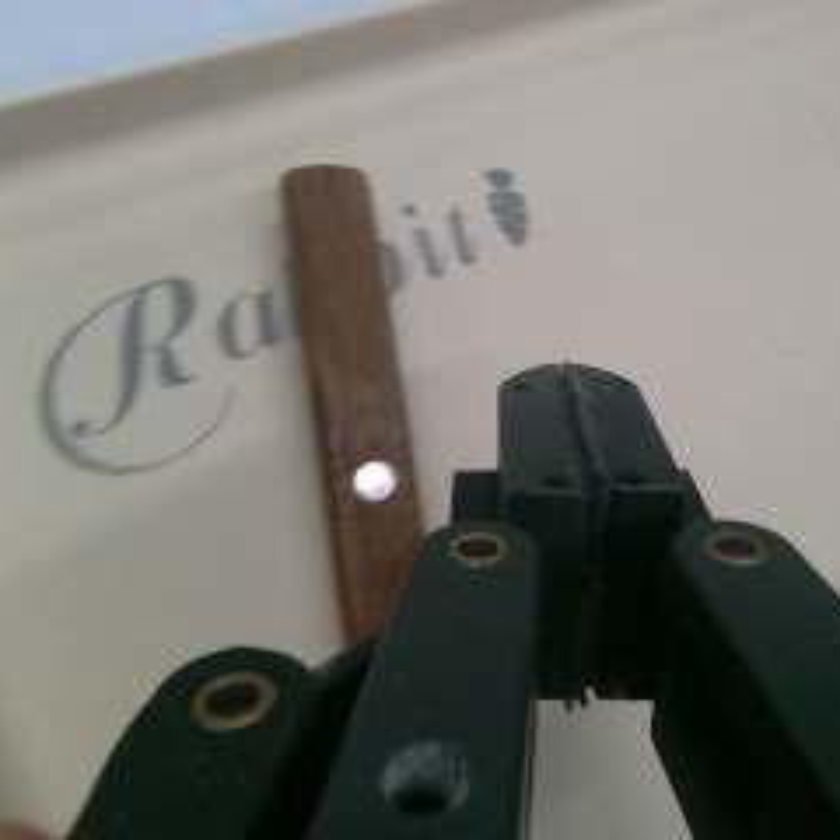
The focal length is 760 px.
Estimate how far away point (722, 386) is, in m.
0.155
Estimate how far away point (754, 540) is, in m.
0.074
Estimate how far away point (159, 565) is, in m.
0.114
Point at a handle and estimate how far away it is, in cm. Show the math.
Location: (344, 411)
Opposite edges: (312, 406), (399, 394)
Apparent size = sqrt((399 - 312)**2 + (406 - 394)**2) = 88 px
Actual size ~ 1.4 cm
Depth = focal length * actual size / apparent size = 760 * 1.4 / 88 = 12.1 cm
